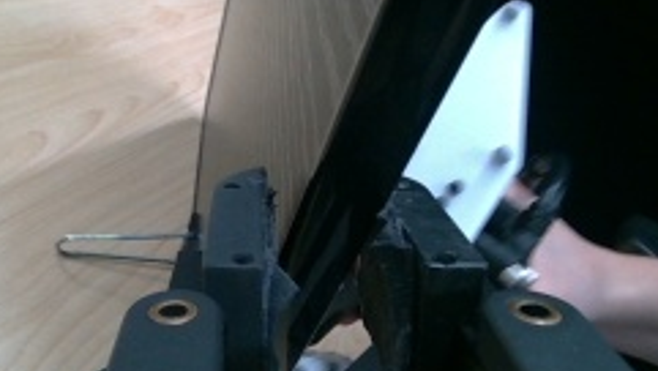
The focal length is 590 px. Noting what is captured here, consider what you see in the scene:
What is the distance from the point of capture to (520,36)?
19.9cm

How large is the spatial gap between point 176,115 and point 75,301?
0.178 meters

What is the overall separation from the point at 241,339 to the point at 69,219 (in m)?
0.262

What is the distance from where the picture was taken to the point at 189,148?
40.7 centimetres

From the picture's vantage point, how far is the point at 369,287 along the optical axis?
0.314 ft

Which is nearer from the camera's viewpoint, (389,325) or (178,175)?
(389,325)

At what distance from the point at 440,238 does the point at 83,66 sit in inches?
14.45

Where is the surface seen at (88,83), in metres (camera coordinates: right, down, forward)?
(-0.162, -0.069, 0.386)

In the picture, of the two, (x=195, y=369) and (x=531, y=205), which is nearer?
(x=195, y=369)

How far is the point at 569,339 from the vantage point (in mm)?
71

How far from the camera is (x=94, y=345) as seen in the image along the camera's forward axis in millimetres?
273

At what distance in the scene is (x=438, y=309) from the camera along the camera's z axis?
82 mm

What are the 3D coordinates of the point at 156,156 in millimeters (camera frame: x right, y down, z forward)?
(-114, -19, 382)

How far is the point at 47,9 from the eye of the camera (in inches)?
16.09

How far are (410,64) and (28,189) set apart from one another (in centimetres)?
28.7

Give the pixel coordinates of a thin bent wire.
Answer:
(99, 235)

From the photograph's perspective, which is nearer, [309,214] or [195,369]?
[195,369]

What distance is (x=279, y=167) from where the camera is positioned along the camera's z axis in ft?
0.403
